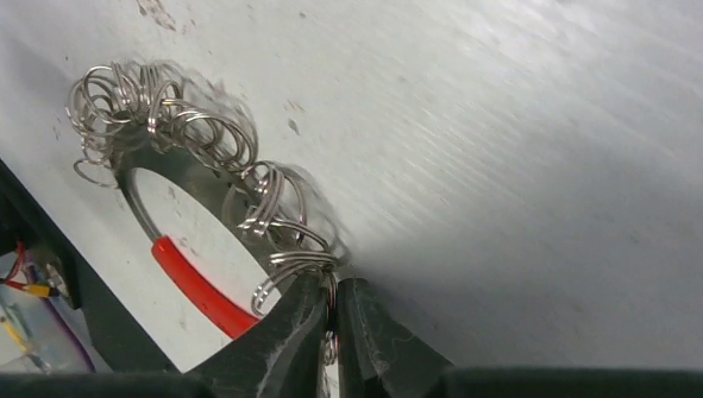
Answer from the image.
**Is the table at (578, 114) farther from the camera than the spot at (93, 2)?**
No

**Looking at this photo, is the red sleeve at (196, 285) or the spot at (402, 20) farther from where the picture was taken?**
The red sleeve at (196, 285)

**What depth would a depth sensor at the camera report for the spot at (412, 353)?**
8.5 centimeters

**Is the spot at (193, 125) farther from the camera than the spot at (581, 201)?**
Yes

